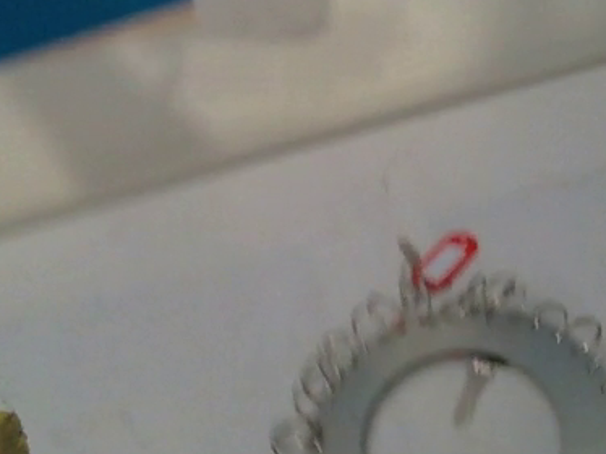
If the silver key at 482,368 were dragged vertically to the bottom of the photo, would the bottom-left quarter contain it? no
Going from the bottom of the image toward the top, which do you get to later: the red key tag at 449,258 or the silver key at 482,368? the red key tag
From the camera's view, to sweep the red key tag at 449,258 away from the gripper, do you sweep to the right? yes
